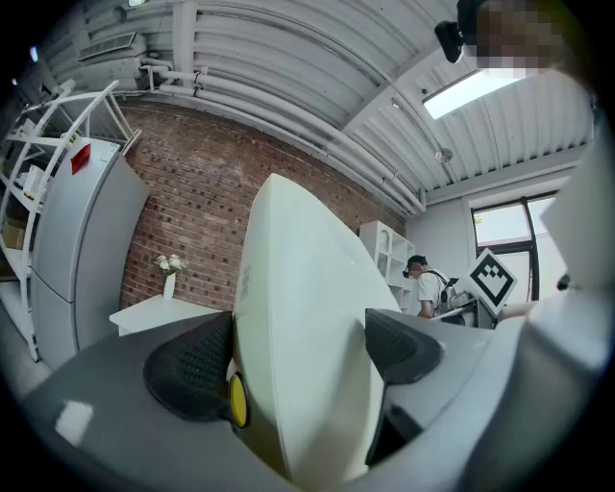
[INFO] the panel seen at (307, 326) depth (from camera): 74 millimeters
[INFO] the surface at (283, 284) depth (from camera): 77 millimeters
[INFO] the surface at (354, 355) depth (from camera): 79 millimeters
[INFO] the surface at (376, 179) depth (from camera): 1688 millimeters
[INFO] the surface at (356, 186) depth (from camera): 1902 millimeters
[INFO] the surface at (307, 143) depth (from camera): 1397 millimeters
